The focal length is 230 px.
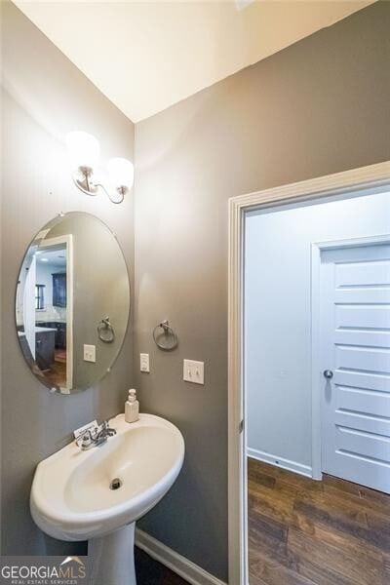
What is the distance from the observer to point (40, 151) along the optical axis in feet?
3.16

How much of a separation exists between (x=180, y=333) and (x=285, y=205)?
0.84 metres

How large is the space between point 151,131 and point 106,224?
676 millimetres

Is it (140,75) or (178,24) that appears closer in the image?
(178,24)

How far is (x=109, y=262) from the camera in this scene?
131cm

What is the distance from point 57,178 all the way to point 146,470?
4.73 ft

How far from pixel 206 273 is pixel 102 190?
0.73 metres

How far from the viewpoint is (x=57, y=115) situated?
104cm

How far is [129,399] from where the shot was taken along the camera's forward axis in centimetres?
132

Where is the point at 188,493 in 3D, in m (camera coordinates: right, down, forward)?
(-0.03, 1.09, 1.23)

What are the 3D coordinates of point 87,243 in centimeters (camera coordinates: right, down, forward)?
(-56, -26, 118)

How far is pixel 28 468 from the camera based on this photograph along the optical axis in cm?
91

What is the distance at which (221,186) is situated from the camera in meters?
1.17

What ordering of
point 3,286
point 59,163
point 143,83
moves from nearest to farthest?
point 3,286
point 59,163
point 143,83

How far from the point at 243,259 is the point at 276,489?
1.99m

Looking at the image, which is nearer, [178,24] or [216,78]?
[178,24]

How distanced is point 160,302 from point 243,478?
98cm

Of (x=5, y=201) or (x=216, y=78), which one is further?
(x=216, y=78)

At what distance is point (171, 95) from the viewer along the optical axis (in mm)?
1287

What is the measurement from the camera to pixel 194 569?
1193mm

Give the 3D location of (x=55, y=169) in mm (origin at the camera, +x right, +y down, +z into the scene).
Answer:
(-627, -553, 1018)

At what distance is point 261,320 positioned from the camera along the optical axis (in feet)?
7.57

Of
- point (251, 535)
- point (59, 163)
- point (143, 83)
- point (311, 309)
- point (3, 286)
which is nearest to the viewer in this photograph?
point (3, 286)
